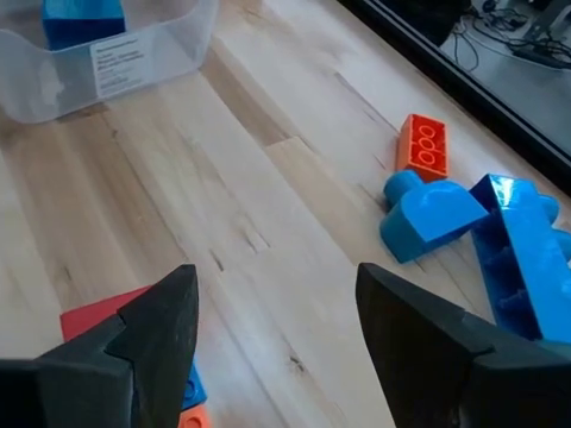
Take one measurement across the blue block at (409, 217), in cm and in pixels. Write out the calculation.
Actual size ≈ 6.6 cm
Opposite edges: (382, 238), (455, 183)
Size in pixels = √((455 − 382)² + (238 − 183)²) = 91 px
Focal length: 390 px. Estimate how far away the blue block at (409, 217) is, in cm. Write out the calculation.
Depth = focal length × actual size ÷ size in pixels = 390 × 6.6 ÷ 91 = 28.3 cm
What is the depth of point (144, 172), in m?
0.279
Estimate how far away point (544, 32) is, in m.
2.461
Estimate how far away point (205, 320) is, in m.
0.226
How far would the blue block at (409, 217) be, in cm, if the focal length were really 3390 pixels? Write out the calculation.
Depth = focal length × actual size ÷ size in pixels = 3390 × 6.6 ÷ 91 = 245.9 cm
